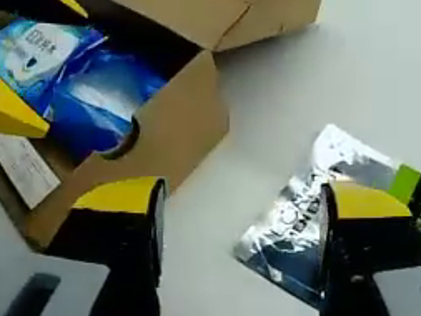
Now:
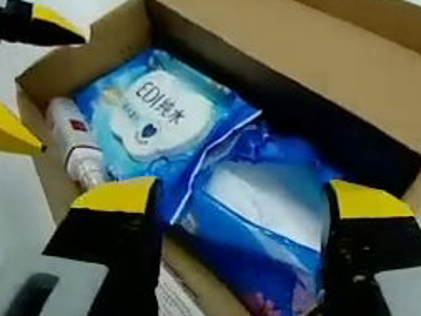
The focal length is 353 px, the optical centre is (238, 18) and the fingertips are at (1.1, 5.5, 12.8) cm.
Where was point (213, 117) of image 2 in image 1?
[76, 45]
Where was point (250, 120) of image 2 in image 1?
[99, 43]
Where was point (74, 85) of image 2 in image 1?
out of view
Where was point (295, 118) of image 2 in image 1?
[133, 40]
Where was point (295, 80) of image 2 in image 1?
[138, 13]
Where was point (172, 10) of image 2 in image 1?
out of view
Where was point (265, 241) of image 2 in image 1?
[95, 115]
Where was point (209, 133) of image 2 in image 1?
[70, 54]
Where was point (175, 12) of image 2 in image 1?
out of view
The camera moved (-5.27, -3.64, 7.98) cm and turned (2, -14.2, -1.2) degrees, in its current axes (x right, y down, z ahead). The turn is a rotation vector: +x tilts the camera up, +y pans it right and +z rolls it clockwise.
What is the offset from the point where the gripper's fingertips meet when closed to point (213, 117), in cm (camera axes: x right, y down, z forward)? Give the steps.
In image 1: (76, 45)
Lens distortion: large, but it has little effect on this depth
With the camera's turn undone = (76, 45) rotated by (-2, 14.2, 1.2) degrees = (172, 53)
Parallax in y = 53 - 117 = -64 px
Pixels from centre = 53 - 18 = 35 px
Depth = (focal length * move down - pixels from centre * move ahead) / parallax = (353 * (-3.64) - 35 * 7.98) / (-64) = (-1284.92 - 279.3) / (-64) = -1564.22 / (-64) = 24.4 cm
Right of the camera ≈ -1.8 cm
Down from the camera ≈ 7.1 cm
Offset = (right, down, depth) - fingertips = (-1.8, 7.1, 24.4) - (1.1, 5.5, 12.8) = (-2.9, 1.6, 11.6) cm
Would closing now pinch that exact spot? no
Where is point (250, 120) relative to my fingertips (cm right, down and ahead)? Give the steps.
In image 1: (99, 43)
Lens distortion: small
With the camera's turn undone = (99, 43) rotated by (-2, 14.2, 1.2) degrees = (192, 52)
Parallax in y = 52 - 120 = -68 px
Pixels from centre = 52 - 18 = 34 px
Depth = (focal length * move down - pixels from centre * move ahead) / parallax = (353 * (-3.64) - 34 * 7.98) / (-68) = (-1284.92 - 271.32) / (-68) = -1556.24 / (-68) = 22.9 cm
Right of the camera ≈ 0.8 cm
Down from the camera ≈ 6.8 cm
Offset = (right, down, depth) - fingertips = (0.8, 6.8, 22.9) - (1.1, 5.5, 12.8) = (-0.3, 1.3, 10.1) cm
Would closing now pinch that exact spot? no
